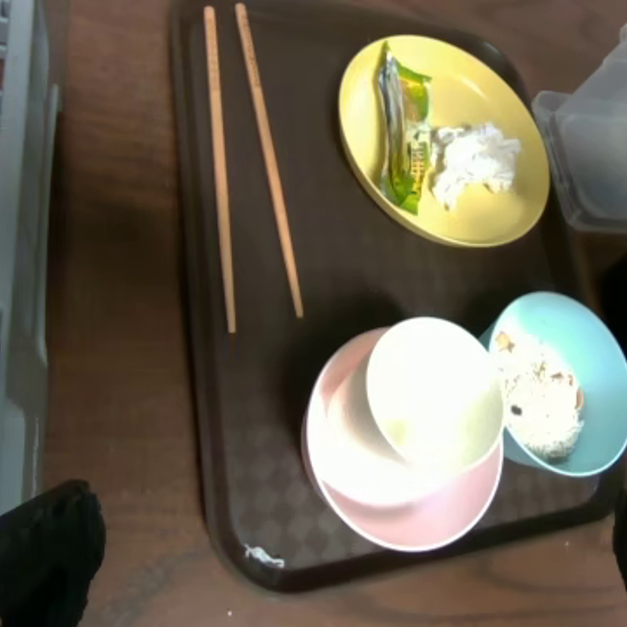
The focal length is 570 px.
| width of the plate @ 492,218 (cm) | 18.3 |
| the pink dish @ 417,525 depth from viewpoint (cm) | 30.8 |
